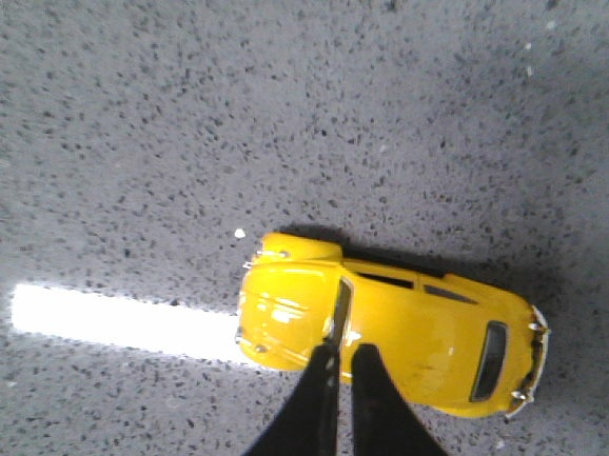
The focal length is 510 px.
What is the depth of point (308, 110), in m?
0.200
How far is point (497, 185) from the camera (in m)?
0.196
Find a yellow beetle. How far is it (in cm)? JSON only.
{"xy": [462, 344], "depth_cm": 16.0}
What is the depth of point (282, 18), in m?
0.201
